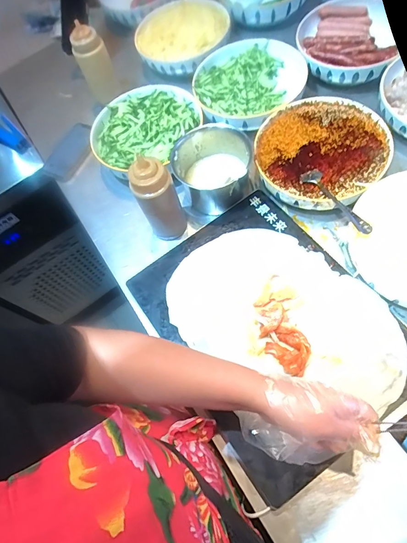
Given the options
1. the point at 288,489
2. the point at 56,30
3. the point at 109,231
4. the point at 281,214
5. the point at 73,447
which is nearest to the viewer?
the point at 73,447

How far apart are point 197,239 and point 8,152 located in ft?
1.703

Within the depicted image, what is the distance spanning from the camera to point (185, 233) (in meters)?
0.648

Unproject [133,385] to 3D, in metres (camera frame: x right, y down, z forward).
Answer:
(-0.073, 0.118, 0.357)

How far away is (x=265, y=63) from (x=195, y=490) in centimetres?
81.5

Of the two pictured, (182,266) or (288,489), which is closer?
(288,489)

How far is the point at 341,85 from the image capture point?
28.29 inches

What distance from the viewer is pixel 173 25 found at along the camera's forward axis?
830 mm

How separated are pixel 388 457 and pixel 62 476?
0.643 m

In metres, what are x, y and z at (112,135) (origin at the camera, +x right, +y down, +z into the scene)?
(-0.187, -0.278, 0.708)

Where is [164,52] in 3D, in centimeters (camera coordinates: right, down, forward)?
(-9.5, -52.9, 83.6)

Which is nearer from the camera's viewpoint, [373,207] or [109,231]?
[373,207]

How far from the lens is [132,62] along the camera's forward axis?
1050 millimetres

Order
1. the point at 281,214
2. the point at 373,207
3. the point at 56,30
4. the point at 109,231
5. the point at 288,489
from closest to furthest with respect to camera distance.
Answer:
the point at 288,489 < the point at 373,207 < the point at 281,214 < the point at 109,231 < the point at 56,30

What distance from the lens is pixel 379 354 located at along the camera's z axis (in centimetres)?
48.4

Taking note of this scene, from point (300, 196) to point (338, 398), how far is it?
0.339m

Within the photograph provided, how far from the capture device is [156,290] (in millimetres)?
583

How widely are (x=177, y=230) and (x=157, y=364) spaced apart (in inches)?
13.06

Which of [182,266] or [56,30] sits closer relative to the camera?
[182,266]

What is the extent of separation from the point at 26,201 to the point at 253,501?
0.763m

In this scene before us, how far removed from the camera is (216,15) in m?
0.829

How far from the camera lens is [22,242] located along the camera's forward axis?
916mm

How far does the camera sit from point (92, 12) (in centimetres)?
105.4
